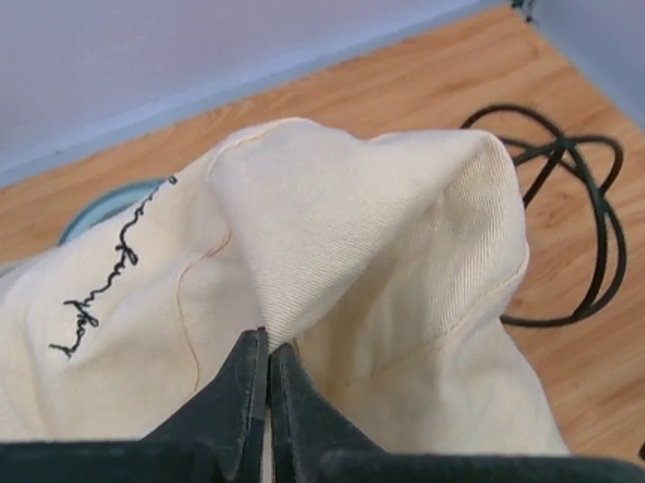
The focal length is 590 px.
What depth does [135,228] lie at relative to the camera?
0.19m

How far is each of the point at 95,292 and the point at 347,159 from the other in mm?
91

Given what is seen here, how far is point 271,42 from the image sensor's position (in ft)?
2.12

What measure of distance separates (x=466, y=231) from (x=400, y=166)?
2.7 cm

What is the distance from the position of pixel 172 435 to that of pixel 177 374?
3.63 inches

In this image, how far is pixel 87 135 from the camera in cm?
59.5

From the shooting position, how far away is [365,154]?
0.546ft

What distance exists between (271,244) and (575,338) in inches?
18.05

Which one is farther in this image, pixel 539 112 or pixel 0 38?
pixel 539 112

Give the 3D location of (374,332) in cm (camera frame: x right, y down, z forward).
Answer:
(1.5, 2.7, 17.0)

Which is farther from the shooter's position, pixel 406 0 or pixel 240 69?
pixel 406 0

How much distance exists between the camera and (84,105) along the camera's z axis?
1.871 feet

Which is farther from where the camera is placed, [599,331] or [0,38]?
[599,331]

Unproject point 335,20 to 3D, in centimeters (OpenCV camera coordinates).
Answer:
(1.4, -24.9, 67.6)

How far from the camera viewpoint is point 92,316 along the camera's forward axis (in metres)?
0.18

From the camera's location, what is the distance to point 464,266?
16.5 cm

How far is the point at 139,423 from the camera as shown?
0.17 metres

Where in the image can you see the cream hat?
(383, 251)
